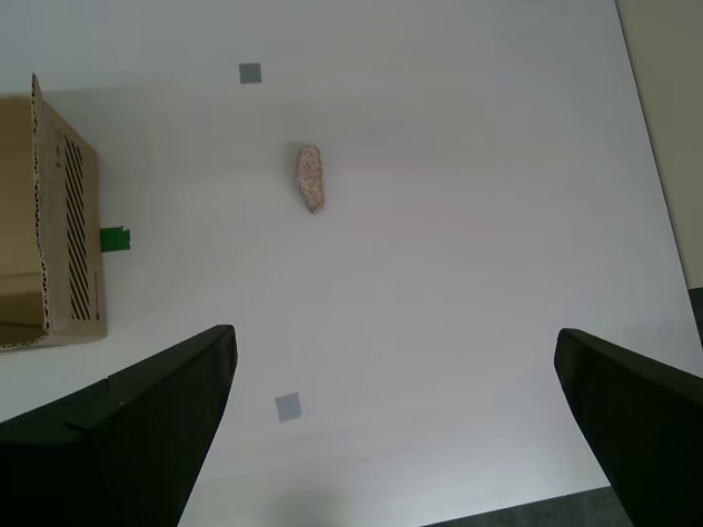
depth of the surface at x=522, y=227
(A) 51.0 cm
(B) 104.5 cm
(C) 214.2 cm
(A)
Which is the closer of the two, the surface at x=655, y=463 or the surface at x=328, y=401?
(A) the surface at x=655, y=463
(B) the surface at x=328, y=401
(A)
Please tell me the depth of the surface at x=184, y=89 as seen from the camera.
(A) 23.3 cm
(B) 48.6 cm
(B)
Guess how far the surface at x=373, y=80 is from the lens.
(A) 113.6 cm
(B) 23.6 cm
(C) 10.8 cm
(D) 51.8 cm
(D)
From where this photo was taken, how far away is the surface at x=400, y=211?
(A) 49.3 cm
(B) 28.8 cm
(A)
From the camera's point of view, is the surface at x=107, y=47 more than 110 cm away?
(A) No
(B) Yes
(A)
